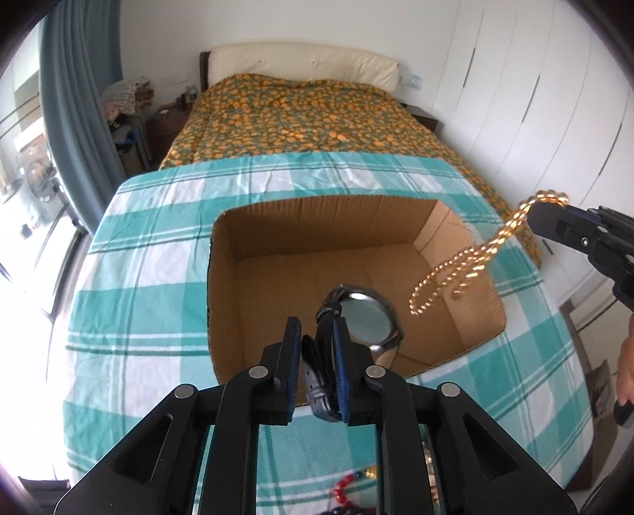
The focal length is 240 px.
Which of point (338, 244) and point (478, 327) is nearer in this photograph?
point (478, 327)

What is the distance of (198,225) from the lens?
1.146 ft

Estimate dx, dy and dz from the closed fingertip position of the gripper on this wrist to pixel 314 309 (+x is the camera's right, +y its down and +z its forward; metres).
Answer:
(0.000, 0.020, 0.151)

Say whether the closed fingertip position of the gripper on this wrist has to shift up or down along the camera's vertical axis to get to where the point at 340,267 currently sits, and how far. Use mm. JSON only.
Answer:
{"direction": "up", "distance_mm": 28}

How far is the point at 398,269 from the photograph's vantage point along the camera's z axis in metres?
0.330

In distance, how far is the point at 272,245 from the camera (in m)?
0.303

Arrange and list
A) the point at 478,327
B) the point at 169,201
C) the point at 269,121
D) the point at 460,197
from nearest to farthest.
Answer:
the point at 478,327 → the point at 169,201 → the point at 460,197 → the point at 269,121

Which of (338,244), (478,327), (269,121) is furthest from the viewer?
(269,121)

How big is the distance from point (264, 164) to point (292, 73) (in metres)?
1.668

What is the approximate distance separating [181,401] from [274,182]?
41.9 centimetres

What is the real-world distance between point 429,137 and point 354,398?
181.7 cm

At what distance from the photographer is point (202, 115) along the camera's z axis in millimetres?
1325

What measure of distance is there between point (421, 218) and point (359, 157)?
279 mm

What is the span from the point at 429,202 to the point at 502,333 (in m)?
0.230

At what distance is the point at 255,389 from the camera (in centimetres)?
7.0

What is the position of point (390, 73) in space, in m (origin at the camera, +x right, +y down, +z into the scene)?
(0.688, -1.714, 1.647)

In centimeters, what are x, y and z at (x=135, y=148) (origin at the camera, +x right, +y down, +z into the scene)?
(-142.3, -90.1, 139.6)

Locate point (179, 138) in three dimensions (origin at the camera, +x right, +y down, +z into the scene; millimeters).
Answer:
(-786, -721, 1129)

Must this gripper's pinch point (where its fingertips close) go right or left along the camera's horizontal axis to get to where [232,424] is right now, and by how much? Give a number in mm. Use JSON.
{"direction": "left", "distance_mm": 22}

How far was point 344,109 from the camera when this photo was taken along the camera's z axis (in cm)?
155.1

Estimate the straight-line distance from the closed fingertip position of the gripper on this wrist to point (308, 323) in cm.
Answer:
14.4

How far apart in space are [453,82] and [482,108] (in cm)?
49.1

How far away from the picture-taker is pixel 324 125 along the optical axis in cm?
131.9

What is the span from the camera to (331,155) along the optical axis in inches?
20.39

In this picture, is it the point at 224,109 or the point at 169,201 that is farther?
the point at 224,109

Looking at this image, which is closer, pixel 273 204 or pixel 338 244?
pixel 273 204

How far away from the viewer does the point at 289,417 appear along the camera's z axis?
0.066 metres
